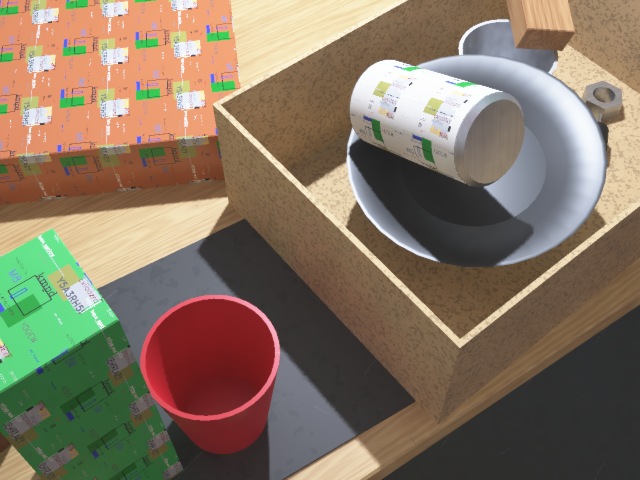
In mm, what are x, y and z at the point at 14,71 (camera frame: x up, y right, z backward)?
(148, -268, -707)

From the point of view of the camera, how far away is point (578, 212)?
586mm

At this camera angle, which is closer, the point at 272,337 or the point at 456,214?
the point at 272,337

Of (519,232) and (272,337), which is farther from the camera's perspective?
(519,232)

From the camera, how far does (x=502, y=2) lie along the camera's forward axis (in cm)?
76.6

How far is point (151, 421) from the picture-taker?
0.478m

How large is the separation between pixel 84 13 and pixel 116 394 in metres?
0.448

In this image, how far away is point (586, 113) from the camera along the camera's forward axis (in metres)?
0.625

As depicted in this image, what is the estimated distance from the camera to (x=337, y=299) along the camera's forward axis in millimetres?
607

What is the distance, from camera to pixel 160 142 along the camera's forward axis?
0.660 m

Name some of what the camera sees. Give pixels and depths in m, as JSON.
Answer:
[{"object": "plate", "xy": [502, 209], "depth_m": 0.610}, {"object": "can", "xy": [438, 121], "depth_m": 0.536}]

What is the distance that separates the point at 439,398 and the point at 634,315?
128.3 cm

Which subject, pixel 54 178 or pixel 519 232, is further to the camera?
pixel 54 178

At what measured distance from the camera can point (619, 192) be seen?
2.283ft

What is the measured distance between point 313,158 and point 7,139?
0.258m

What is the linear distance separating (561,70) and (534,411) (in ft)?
3.125

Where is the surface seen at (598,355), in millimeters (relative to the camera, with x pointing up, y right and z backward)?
(-235, 567, -1640)

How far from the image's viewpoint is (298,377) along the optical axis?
1.966 feet
